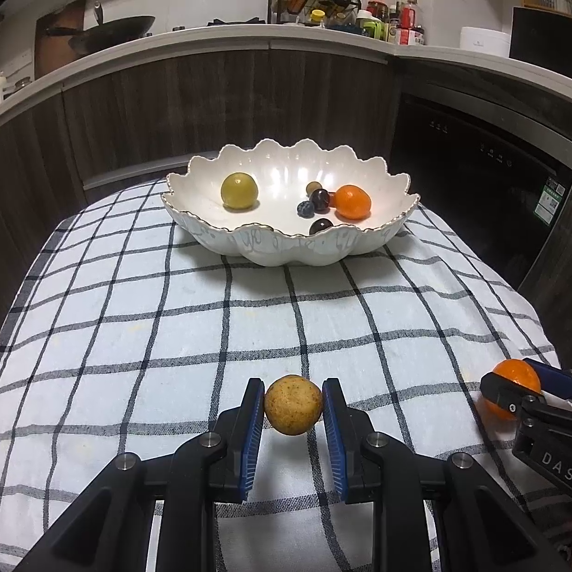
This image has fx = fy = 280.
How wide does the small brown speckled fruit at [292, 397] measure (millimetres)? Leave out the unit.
24
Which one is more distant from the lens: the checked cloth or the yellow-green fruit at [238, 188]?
yellow-green fruit
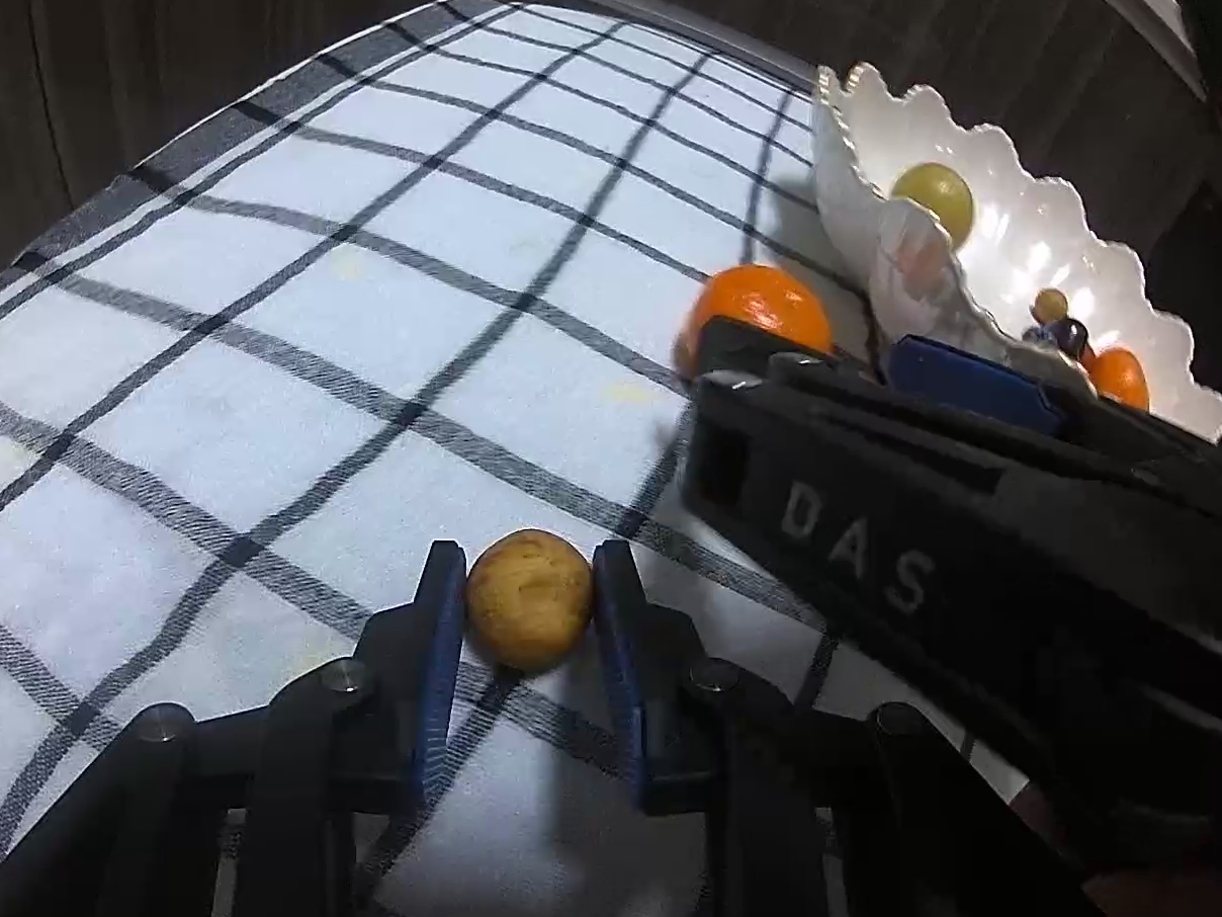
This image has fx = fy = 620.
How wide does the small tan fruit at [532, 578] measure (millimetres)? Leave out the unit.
25
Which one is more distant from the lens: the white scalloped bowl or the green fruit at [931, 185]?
green fruit
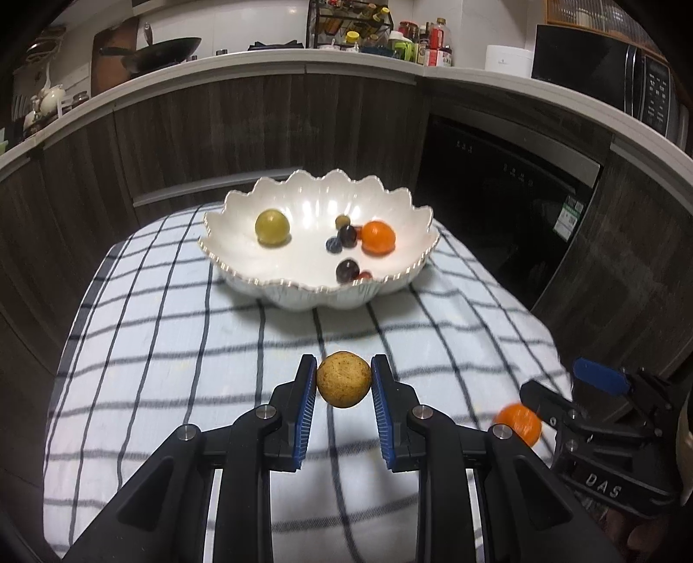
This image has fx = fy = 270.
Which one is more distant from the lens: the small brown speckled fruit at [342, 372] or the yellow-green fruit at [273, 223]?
yellow-green fruit
